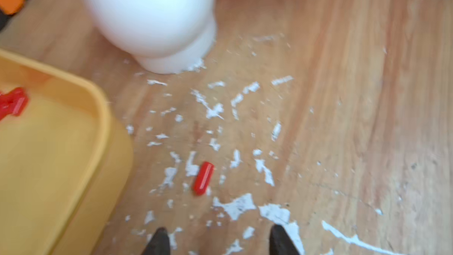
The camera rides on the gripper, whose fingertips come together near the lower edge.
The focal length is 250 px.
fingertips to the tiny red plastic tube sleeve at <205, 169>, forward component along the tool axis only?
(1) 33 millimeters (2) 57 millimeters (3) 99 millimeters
3
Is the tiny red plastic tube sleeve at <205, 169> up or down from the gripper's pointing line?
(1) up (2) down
2
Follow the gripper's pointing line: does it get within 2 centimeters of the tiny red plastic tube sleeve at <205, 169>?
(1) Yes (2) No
2
